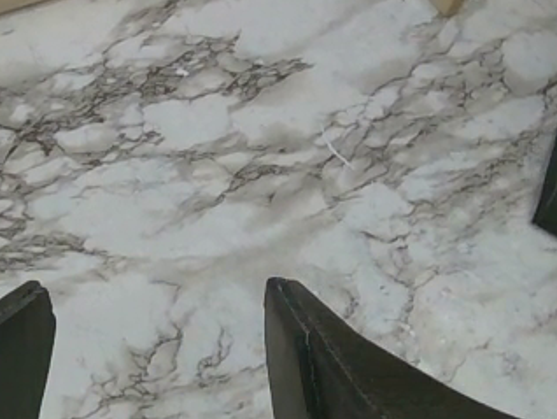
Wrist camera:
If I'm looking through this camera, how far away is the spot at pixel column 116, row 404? Estimated at 354 millimetres.
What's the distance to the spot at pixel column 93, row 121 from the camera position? Estimated at 438 millimetres.
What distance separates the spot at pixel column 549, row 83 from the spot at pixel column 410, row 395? About 478 millimetres, straight-line.
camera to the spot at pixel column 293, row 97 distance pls The spot at pixel column 293, row 97 sits about 474 millimetres away.
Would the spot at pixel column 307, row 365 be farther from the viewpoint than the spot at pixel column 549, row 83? No.
